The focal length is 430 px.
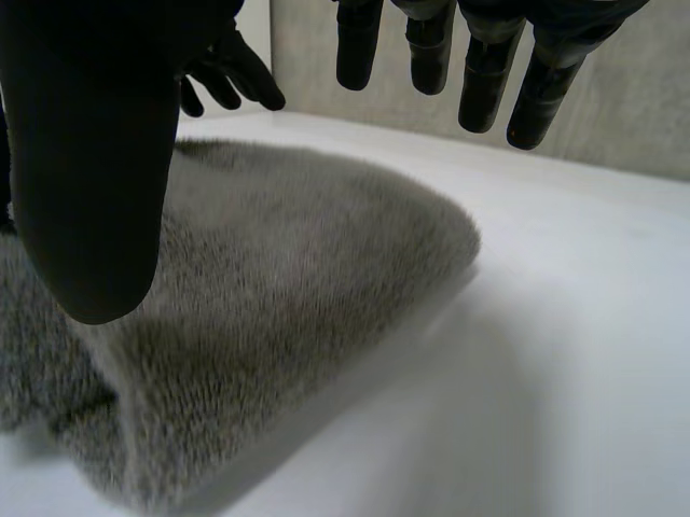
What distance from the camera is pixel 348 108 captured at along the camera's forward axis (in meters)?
0.79

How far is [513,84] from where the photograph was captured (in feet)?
1.95

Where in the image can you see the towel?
(302, 269)

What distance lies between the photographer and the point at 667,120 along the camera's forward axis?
1.616 ft

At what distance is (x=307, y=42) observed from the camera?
0.81 m
